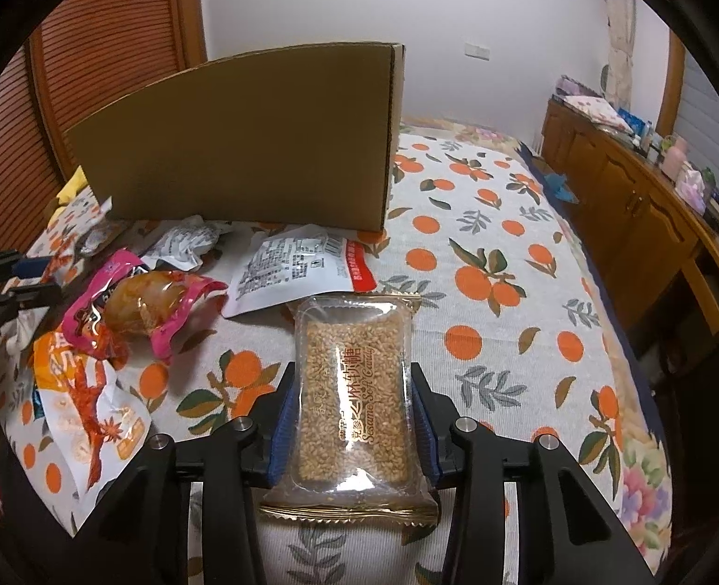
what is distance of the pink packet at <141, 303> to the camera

0.115 meters

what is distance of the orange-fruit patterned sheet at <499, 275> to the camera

0.172 meters

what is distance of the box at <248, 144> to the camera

0.151 meters

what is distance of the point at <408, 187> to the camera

0.238 meters

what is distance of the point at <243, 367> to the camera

0.131 meters

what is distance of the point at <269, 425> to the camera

0.073 meters

